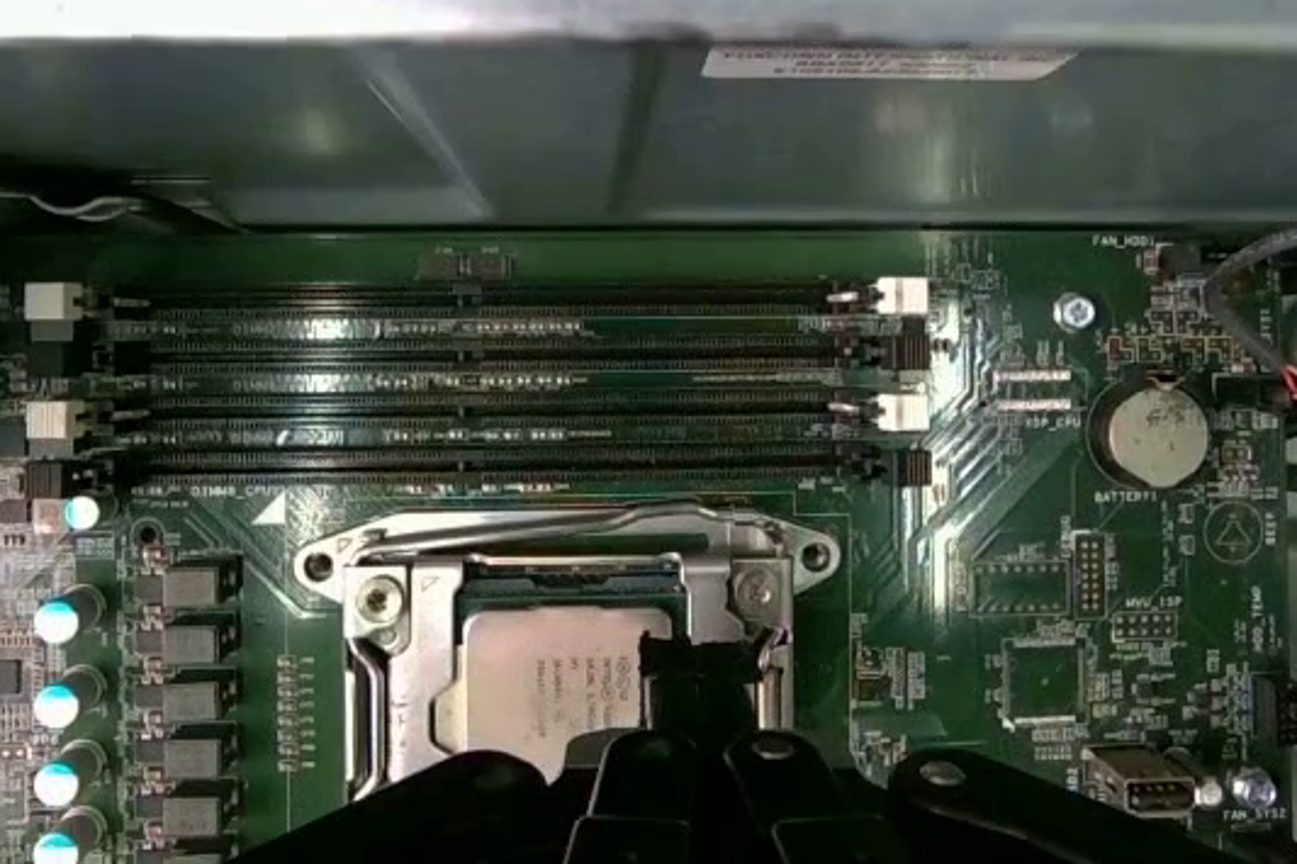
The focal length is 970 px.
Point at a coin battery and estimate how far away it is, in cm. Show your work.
Pixel: (1149, 432)
Endpoints: (1086, 432), (1210, 432)
Size in the image = 1210 − 1086 = 124 px
True size ≈ 2.3 cm
Distance from the camera = focal length × true size ÷ size in the image = 970 × 2.3 ÷ 124 = 18.0 cm
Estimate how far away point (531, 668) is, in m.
0.174
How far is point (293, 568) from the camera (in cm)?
18.0
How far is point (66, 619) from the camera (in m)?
0.170
